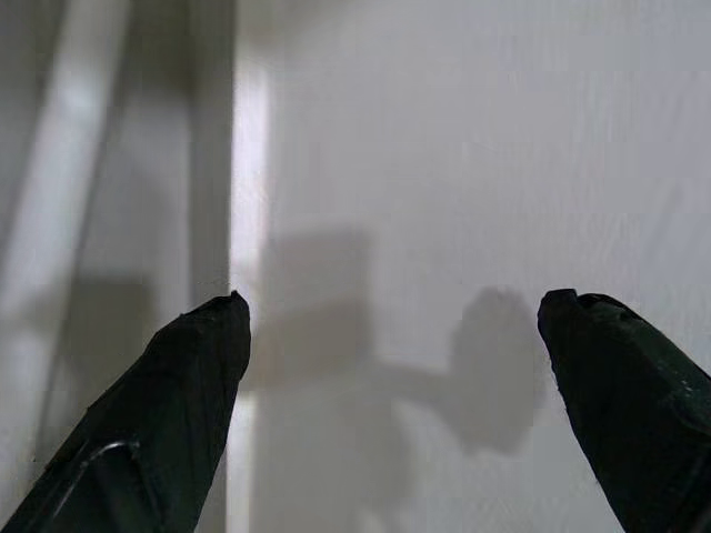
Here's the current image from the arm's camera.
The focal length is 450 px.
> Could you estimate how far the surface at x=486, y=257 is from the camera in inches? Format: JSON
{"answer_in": 5.7}
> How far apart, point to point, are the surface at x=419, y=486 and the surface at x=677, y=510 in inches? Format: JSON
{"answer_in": 4.5}
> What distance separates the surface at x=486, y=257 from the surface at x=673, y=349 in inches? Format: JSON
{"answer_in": 2.9}
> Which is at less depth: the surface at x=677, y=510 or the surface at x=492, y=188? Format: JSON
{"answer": "surface at x=677, y=510"}
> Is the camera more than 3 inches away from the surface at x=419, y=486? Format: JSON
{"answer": true}
